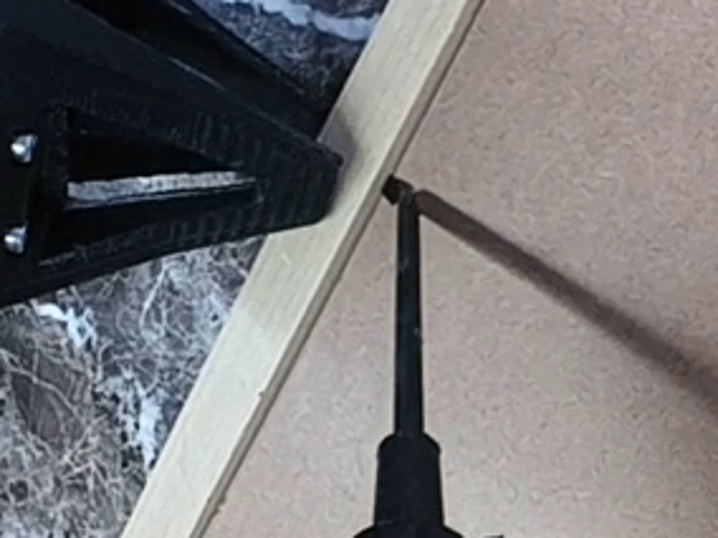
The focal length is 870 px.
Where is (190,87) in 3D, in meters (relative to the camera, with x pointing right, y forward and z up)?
(-0.031, 0.153, 0.033)

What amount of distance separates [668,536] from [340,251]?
3.47 inches

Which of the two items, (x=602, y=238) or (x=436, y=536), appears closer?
(x=436, y=536)

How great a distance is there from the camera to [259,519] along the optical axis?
19.4 centimetres

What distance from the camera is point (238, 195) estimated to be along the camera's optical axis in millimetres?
175

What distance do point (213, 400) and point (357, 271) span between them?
4.7 cm

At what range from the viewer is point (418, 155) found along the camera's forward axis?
0.18m

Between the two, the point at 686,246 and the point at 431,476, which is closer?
the point at 431,476

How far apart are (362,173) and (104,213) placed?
0.05 m

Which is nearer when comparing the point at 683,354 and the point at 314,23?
the point at 683,354

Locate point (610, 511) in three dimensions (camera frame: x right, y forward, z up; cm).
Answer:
(4.6, 15.3, -4.6)

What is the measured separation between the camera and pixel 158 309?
241 mm

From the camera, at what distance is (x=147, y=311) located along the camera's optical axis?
24.3 centimetres

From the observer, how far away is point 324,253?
0.603 ft

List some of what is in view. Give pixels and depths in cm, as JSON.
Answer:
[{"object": "screwdriver", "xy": [403, 375], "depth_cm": 13.1}]

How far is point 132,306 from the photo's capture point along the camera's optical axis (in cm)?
24.7

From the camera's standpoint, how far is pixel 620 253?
0.16m

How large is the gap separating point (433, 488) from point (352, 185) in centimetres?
8.7
